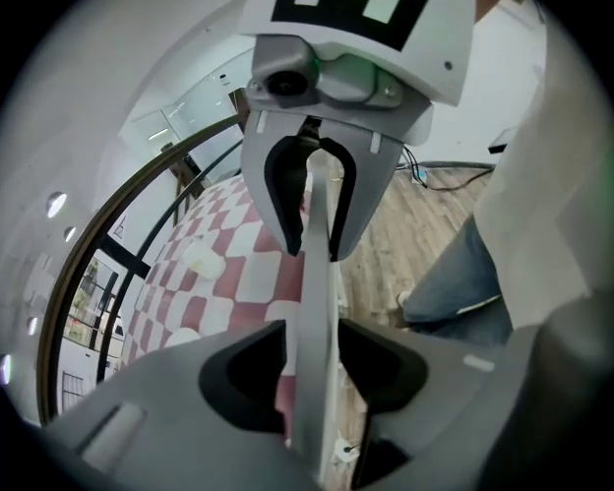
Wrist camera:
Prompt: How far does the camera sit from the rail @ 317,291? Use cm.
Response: About 9.2 cm from the camera.

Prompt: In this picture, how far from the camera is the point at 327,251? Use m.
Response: The depth is 0.107 m.

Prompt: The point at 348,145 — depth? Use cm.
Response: Somewhere near 7.2 cm.

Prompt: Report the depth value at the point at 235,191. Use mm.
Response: I'd estimate 485 mm.

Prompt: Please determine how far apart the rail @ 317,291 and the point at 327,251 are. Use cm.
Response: Approximately 3.0 cm.

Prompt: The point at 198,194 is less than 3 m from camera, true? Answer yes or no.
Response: Yes

